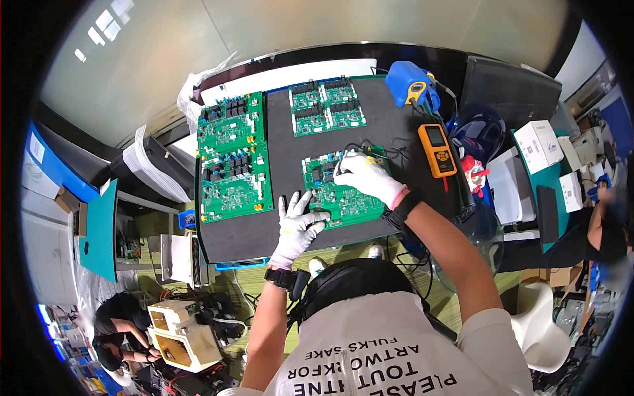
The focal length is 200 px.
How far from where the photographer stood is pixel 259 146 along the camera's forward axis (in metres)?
0.484

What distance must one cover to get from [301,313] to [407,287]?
24.6cm

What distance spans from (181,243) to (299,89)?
1067 millimetres

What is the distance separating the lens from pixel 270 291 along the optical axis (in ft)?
1.112

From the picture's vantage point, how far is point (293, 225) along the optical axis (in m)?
0.389

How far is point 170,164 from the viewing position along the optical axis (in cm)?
102.9

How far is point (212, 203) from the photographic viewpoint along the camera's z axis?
45.4 cm

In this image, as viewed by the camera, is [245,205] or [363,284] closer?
[363,284]

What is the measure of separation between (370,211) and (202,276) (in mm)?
1025

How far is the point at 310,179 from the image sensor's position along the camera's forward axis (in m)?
0.459

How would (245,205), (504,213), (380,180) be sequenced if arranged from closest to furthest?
(380,180) < (245,205) < (504,213)

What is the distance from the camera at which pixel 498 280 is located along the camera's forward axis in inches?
38.53

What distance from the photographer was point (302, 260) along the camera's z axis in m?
1.264

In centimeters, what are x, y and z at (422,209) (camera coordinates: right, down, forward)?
(14.8, 1.3, 30.8)

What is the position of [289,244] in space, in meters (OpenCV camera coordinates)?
(-0.081, 0.084, 0.381)

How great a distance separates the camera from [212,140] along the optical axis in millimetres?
462

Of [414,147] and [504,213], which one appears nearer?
[414,147]

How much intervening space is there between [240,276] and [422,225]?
1.339 m

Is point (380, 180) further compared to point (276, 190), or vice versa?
point (276, 190)

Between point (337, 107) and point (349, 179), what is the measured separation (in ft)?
0.783

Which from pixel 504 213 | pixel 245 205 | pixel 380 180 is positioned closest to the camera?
pixel 380 180

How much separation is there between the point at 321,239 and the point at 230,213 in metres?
0.229

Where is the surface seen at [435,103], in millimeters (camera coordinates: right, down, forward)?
(348, -326, 555)
